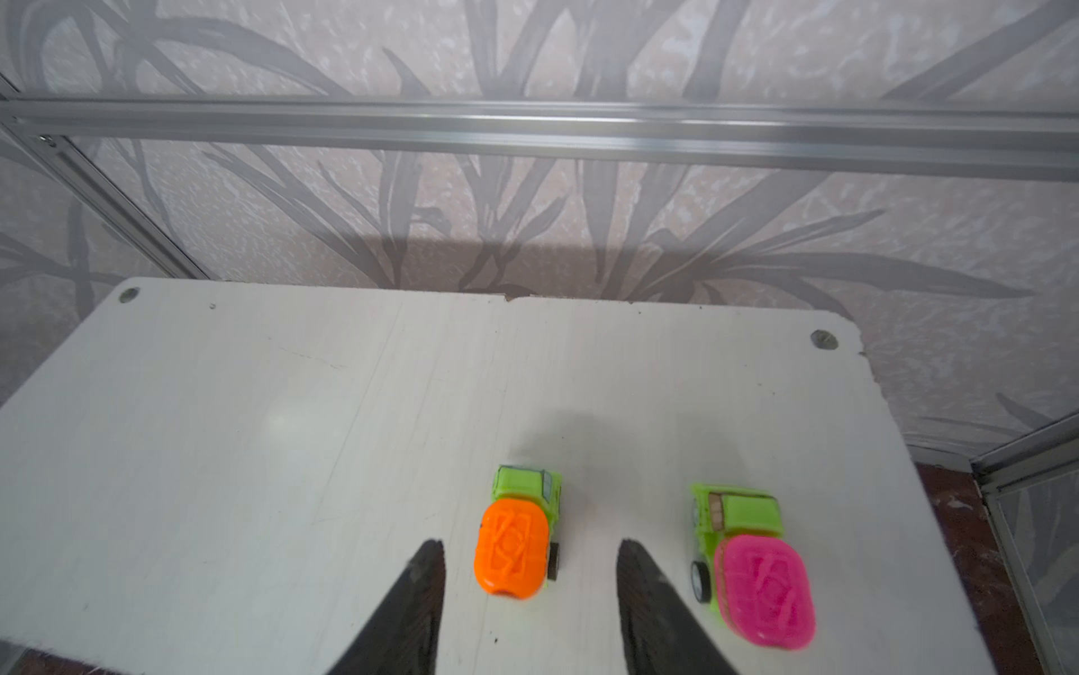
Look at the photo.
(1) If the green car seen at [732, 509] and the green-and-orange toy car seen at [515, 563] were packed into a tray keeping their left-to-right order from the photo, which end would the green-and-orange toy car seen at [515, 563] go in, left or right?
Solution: left
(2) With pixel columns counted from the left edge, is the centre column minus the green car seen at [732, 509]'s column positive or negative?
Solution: negative
